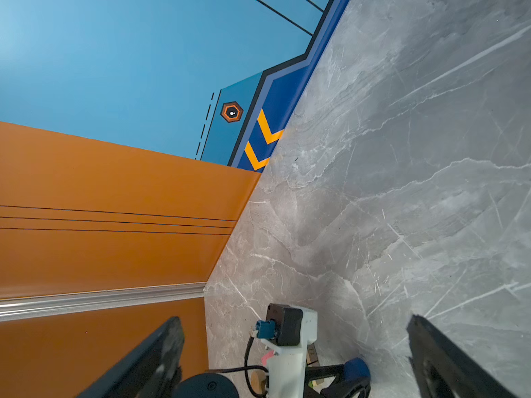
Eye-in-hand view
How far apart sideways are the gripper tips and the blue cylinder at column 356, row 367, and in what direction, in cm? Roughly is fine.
8 right
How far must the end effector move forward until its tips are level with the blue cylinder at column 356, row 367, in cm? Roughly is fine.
10
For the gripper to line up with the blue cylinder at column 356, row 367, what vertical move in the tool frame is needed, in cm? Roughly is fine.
21 down
